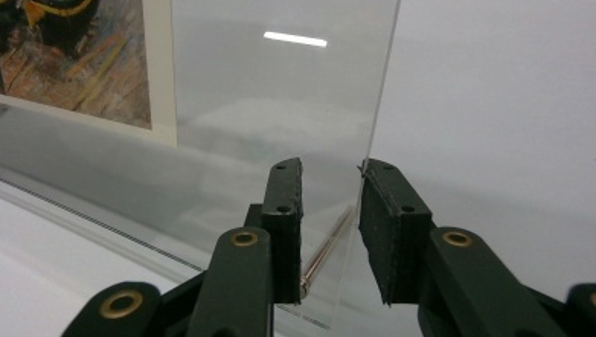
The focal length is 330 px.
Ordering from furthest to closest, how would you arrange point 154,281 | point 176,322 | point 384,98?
1. point 384,98
2. point 154,281
3. point 176,322

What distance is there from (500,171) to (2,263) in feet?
0.931

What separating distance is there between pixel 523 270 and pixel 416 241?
10.9 cm

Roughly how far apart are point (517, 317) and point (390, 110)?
18.7cm

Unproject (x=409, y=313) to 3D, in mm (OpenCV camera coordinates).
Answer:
(49, 64, 145)

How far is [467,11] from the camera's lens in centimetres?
28.4

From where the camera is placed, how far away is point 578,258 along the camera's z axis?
0.488 ft

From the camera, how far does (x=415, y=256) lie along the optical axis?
0.251 feet

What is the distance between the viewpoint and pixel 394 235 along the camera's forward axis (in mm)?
76

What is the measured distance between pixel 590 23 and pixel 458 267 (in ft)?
1.002

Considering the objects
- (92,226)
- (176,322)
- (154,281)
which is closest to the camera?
(176,322)

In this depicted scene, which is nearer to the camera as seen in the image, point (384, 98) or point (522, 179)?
point (522, 179)

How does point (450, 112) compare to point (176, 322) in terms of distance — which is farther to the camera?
point (450, 112)

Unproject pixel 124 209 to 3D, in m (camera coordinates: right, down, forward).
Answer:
(-0.108, 0.026, 0.208)

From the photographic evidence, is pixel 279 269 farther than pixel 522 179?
No

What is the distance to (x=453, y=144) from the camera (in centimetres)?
19.8

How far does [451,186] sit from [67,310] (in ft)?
0.683

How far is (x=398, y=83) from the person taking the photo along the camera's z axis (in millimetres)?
239

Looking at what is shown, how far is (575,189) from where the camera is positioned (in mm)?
169

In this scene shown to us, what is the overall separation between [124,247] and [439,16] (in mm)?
301

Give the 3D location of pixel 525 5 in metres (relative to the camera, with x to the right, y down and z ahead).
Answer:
(0.197, -0.141, 0.278)

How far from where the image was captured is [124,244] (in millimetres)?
188

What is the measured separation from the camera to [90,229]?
197 mm
